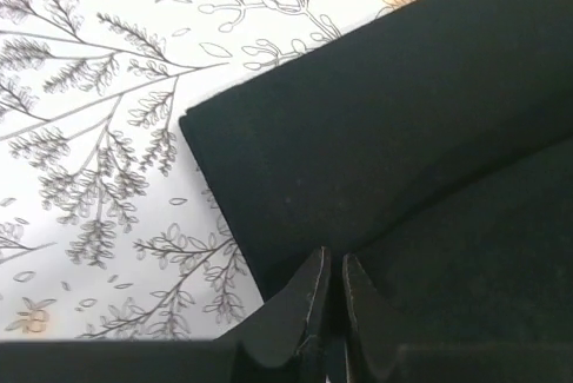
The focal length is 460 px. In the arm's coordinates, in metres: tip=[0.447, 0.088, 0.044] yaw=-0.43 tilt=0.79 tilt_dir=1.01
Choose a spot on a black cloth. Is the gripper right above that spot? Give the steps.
Black cloth: pixel (526, 66)
Where the gripper would land: (325, 248)
Error right in the image ≈ 0.075 m
Error up in the image ≈ 0.069 m
Image right, in the arm's axes = (cos(yaw), sin(yaw)) = (cos(-0.43), sin(-0.43)) = (0.909, -0.417)
Image up, in the arm's axes = (-sin(yaw), cos(yaw)) = (0.417, 0.909)
Move = error right * image right + error up * image up = 0.075 * (0.909, -0.417) + 0.069 * (0.417, 0.909) = (0.097, 0.031) m
Goal = tip + move = (0.447, 0.088) + (0.097, 0.031) = (0.544, 0.119) m
Distance to move = sqrt(0.097^2 + 0.031^2) = 0.102 m
Lined up (within 0.02 m)? 0.102 >= 0.02, so no
